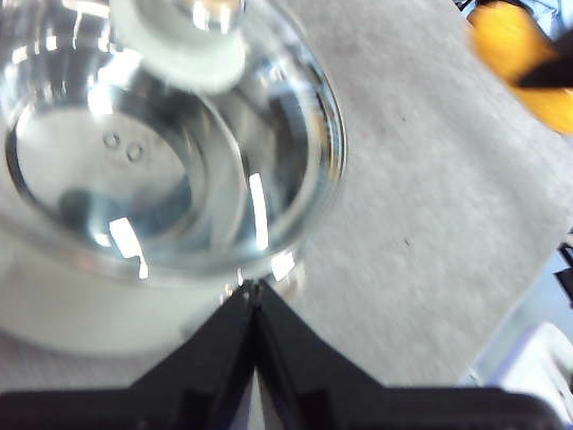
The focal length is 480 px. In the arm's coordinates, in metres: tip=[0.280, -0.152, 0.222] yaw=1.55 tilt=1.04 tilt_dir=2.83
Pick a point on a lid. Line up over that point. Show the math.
Lid: pixel (135, 104)
Where the gripper would land: (98, 427)
Error right in the image: about -0.022 m (measured parallel to the ground, though from here the point appears right of the landing spot)
Error up in the image: about 0.220 m
Image right, in the arm's axes = (cos(yaw), sin(yaw)) = (cos(1.55), sin(1.55)) = (0.021, 1.000)
Image up, in the arm's axes = (-sin(yaw), cos(yaw)) = (-1.000, 0.021)
Move = error right * image right + error up * image up = -0.022 * (0.021, 1.000) + 0.220 * (-1.000, 0.021) = (-0.220, -0.017) m
Goal = tip + move = (0.280, -0.152) + (-0.220, -0.017) = (0.060, -0.169) m
Distance to move = sqrt((-0.220)^2 + (-0.017)^2) = 0.221 m
Lined up to begin with (within 0.02 m)? 0.221 >= 0.02, so no
